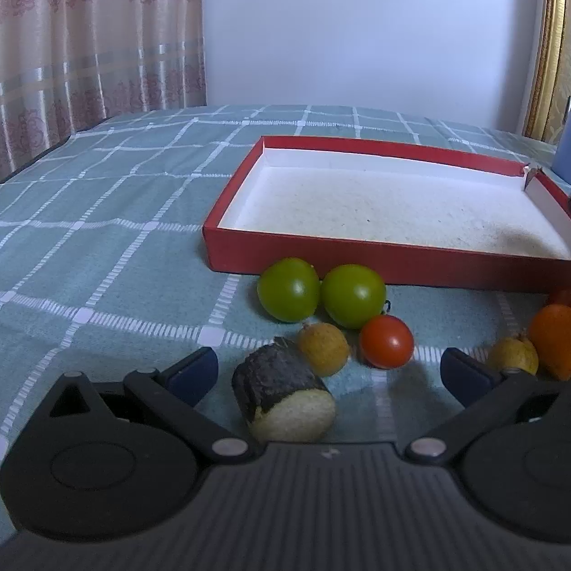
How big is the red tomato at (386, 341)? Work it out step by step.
Actual size ≈ 2.6 cm
Edge pixels: (359, 341), (413, 341)
Size in pixels = 413 - 359 = 54 px
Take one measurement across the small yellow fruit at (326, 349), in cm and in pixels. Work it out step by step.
Actual size ≈ 2.4 cm
Edge pixels: (311, 324), (338, 370)
Size in pixels = sqrt((338 - 311)^2 + (370 - 324)^2) = 53 px
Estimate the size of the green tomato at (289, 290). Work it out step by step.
Actual size ≈ 3.3 cm
Edge pixels: (263, 306), (317, 275)
Size in pixels = sqrt((317 - 263)^2 + (306 - 275)^2) = 62 px
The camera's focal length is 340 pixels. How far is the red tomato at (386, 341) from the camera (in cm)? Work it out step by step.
Distance = focal length * actual size / size in pixels = 340 * 2.6 / 54 = 16.4 cm
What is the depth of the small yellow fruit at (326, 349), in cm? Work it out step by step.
Distance = focal length * actual size / size in pixels = 340 * 2.4 / 53 = 15.4 cm
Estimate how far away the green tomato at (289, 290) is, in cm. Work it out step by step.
Distance = focal length * actual size / size in pixels = 340 * 3.3 / 62 = 18.1 cm
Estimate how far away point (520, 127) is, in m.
0.915
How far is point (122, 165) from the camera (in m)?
0.353
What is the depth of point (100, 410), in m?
0.064
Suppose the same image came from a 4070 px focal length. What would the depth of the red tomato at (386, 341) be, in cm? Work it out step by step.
Distance = focal length * actual size / size in pixels = 4070 * 2.6 / 54 = 196.0 cm
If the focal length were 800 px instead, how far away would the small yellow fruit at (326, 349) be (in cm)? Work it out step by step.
Distance = focal length * actual size / size in pixels = 800 * 2.4 / 53 = 36.2 cm
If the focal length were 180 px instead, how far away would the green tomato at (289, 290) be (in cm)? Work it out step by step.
Distance = focal length * actual size / size in pixels = 180 * 3.3 / 62 = 9.6 cm
